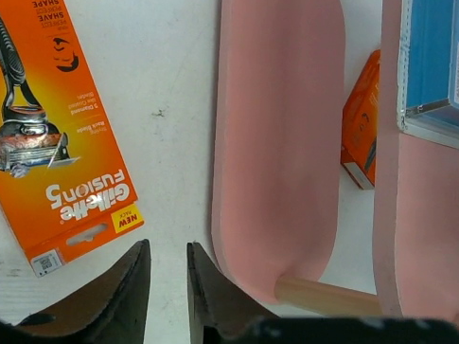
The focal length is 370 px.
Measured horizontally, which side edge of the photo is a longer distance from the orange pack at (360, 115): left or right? left
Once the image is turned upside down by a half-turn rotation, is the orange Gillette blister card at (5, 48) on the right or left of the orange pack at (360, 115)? right
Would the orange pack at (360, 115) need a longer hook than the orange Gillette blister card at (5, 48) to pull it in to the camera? yes
